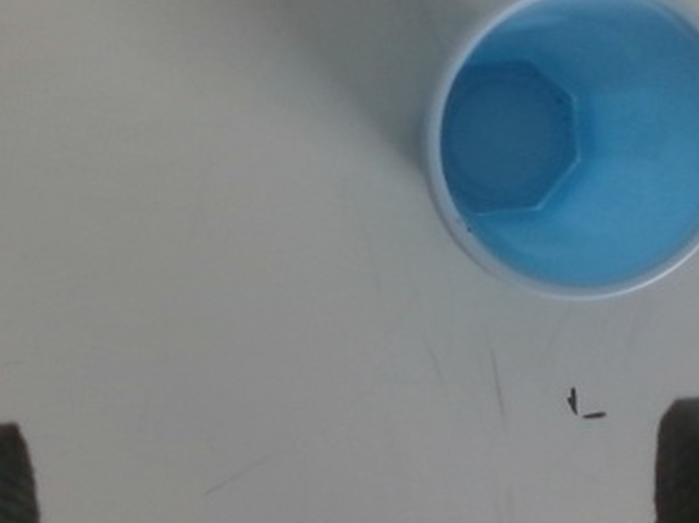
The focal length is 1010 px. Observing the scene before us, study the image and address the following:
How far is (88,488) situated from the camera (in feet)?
0.971

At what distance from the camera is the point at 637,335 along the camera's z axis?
30.7cm

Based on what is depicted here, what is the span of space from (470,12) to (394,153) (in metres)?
0.046

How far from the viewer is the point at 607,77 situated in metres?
0.265

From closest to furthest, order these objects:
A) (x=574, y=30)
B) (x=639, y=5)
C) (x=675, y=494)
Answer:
(x=675, y=494) → (x=639, y=5) → (x=574, y=30)

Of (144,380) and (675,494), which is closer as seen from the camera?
(675,494)

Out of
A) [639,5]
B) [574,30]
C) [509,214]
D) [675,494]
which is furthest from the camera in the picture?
[509,214]

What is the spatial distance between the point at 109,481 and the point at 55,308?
0.053m

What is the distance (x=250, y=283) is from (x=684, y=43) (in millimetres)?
135

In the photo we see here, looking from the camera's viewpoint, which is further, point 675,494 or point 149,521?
point 149,521

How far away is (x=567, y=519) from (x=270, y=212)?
129mm

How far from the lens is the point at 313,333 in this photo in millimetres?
298

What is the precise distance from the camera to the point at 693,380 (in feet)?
1.016

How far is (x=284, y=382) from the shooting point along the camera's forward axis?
0.299 metres

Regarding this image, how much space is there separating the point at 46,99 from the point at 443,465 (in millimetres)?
157

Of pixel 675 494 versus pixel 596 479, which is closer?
pixel 675 494

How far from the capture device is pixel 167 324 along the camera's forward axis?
294 millimetres

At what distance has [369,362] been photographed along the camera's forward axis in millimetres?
300

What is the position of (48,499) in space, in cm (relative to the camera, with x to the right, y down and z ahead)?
(-8.7, 6.9, 29.5)

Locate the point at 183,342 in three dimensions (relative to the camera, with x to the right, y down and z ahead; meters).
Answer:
(-0.048, 0.023, 0.295)

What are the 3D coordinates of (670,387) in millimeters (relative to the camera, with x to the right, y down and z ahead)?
(96, 38, 309)

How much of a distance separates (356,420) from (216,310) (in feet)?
0.172

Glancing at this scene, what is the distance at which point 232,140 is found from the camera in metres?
0.291
